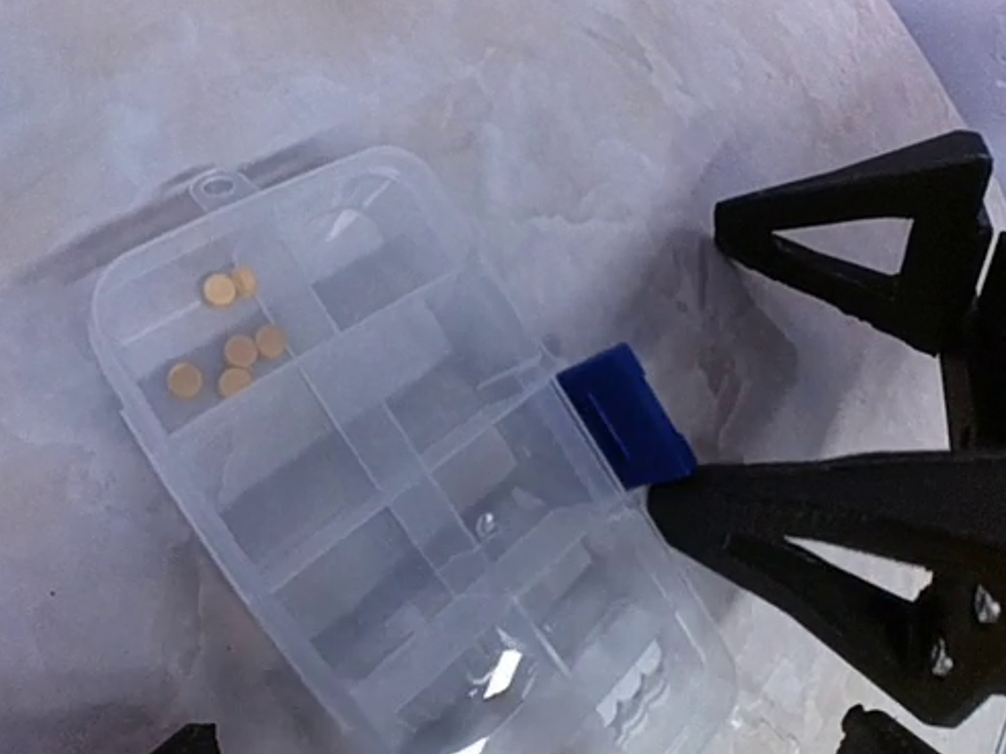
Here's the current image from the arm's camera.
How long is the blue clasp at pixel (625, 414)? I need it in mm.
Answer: 29 millimeters.
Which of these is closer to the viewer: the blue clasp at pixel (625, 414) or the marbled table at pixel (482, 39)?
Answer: The blue clasp.
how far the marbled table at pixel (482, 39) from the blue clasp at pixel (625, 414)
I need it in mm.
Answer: 104 millimeters.
